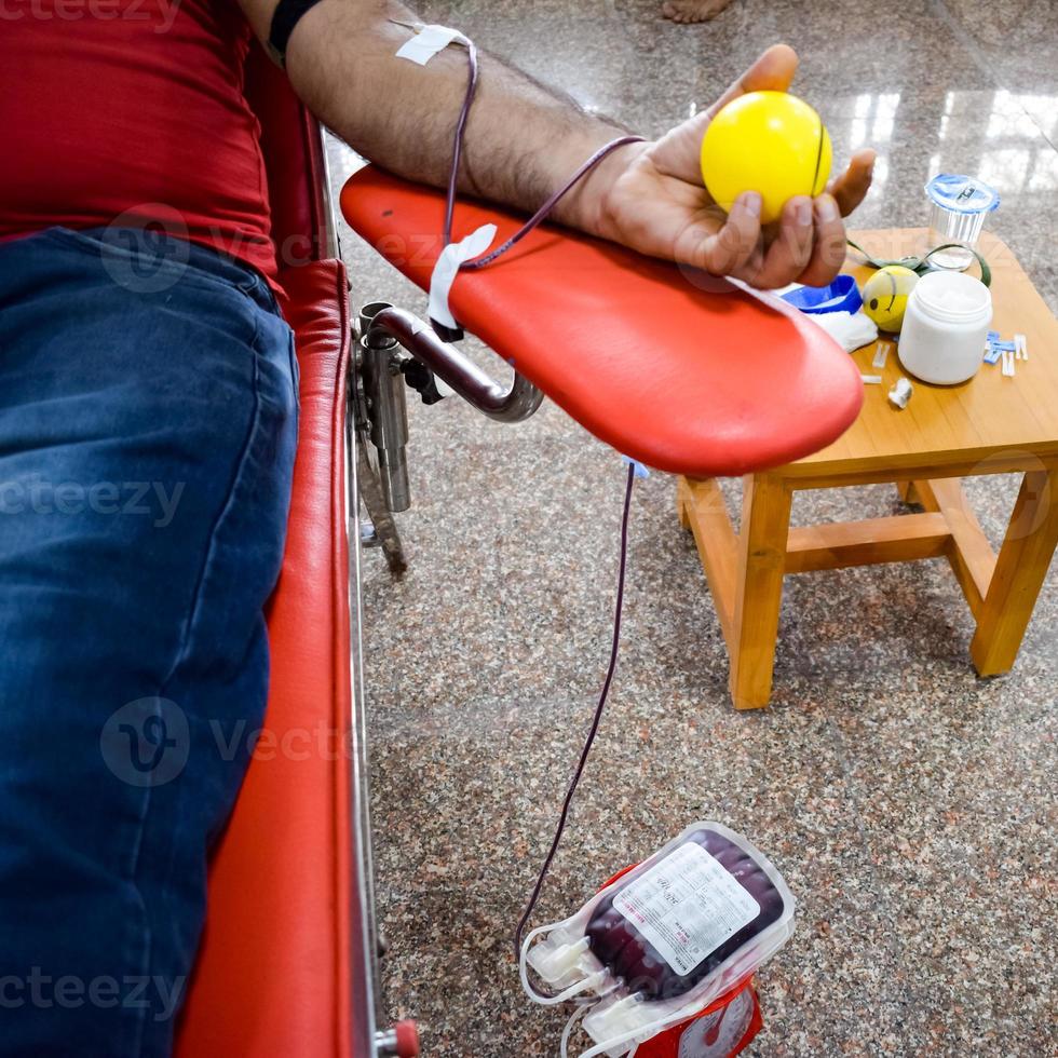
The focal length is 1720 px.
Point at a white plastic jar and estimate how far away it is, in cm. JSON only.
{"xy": [946, 327], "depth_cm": 126.2}
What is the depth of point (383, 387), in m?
1.302
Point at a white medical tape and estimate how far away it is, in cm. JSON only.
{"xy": [452, 270], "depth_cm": 94.4}
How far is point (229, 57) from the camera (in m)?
1.166
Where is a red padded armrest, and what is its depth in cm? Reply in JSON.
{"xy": [631, 339], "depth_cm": 87.6}
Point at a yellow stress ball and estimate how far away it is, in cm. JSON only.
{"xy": [765, 151], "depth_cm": 87.7}
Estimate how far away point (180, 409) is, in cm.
101.6
